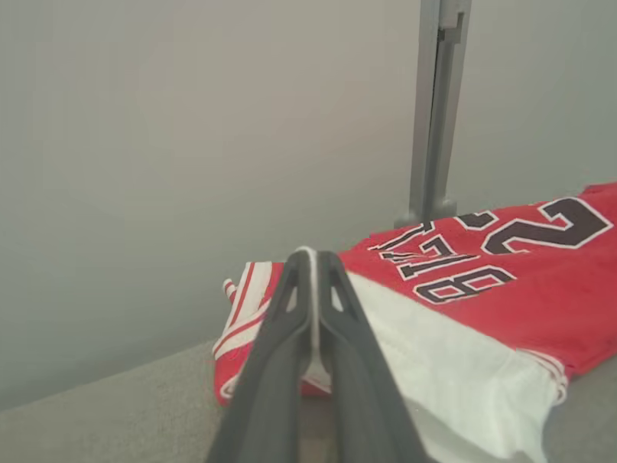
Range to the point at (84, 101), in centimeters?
33.5 cm
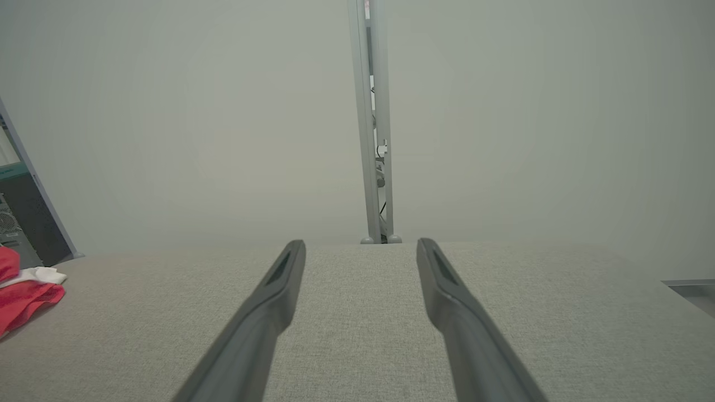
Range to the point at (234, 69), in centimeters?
61.7 cm
